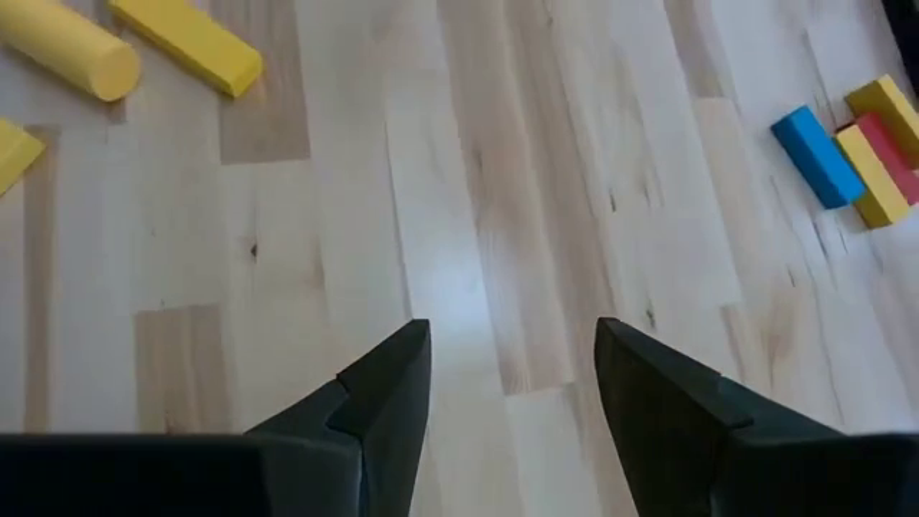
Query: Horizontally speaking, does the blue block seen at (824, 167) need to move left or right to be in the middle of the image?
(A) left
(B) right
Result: (A) left
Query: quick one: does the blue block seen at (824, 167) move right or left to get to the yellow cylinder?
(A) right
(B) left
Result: (B) left
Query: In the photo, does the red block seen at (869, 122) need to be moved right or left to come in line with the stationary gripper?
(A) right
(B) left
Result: (B) left
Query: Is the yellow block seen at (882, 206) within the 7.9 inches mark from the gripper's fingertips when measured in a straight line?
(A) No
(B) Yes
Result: (A) No
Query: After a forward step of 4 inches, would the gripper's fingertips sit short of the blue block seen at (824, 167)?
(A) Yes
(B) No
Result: (A) Yes
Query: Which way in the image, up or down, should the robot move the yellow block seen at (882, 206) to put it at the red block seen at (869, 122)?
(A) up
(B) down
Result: (A) up
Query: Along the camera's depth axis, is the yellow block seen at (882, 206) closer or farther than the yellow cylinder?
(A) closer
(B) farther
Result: (B) farther
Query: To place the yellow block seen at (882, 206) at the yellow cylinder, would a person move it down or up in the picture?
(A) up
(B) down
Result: (A) up
